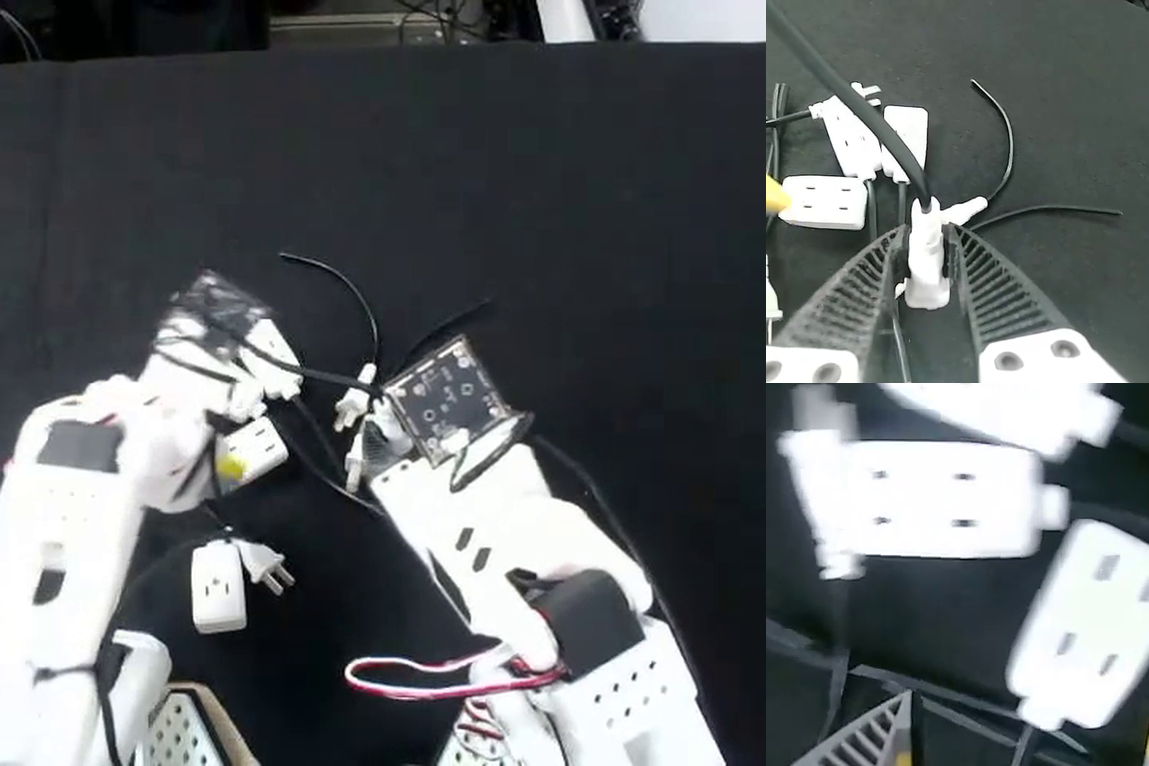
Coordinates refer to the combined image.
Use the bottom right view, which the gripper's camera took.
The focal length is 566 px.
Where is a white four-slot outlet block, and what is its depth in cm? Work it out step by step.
Position in the image: (1100, 620)
Edges: (1045, 730), (1140, 540)
Span in the image = √((1140 - 1045)² + (730 - 540)²) = 212 px
Physical span ≈ 5.7 cm
Distance from the camera = focal length × physical span / span in the image = 566 × 5.7 / 212 = 15.2 cm
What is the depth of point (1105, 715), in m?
0.149
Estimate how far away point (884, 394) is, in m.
0.168
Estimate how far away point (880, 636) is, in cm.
17.4
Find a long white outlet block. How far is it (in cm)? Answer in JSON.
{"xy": [937, 498], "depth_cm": 14.8}
